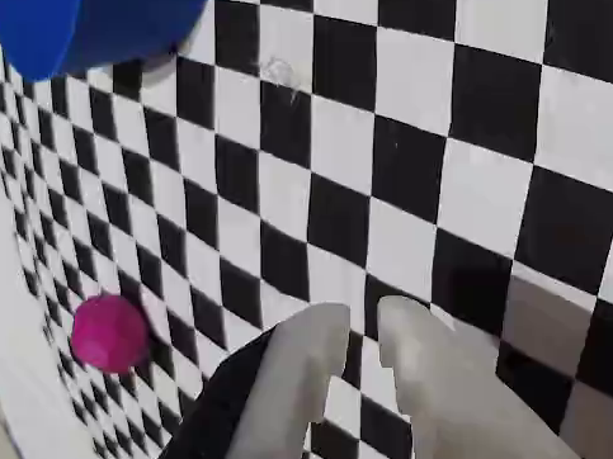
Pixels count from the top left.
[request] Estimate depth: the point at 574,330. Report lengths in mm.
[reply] Approximately 130 millimetres
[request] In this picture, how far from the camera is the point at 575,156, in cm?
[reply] Approximately 11.9 centimetres
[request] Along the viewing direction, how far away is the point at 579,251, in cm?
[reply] Approximately 12.4 centimetres
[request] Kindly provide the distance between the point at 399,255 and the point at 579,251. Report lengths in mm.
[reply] Approximately 47 millimetres
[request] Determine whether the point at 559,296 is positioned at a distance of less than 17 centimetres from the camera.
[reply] Yes
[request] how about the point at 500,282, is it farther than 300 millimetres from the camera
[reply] No
